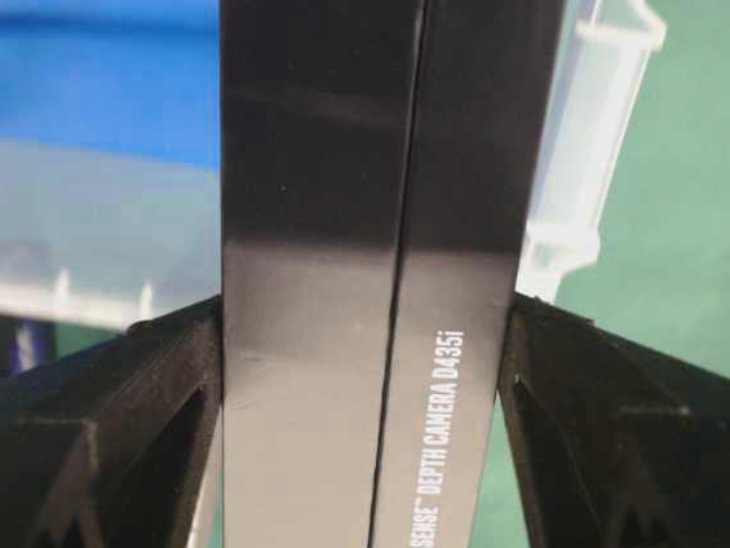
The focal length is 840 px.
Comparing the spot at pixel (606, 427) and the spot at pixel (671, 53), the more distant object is the spot at pixel (671, 53).
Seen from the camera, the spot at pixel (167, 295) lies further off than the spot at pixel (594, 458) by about 218 millimetres.
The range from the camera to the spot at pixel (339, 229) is 132 millimetres.
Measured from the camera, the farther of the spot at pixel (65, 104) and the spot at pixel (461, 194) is the spot at pixel (65, 104).
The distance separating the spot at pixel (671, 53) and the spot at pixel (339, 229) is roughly 344 millimetres.
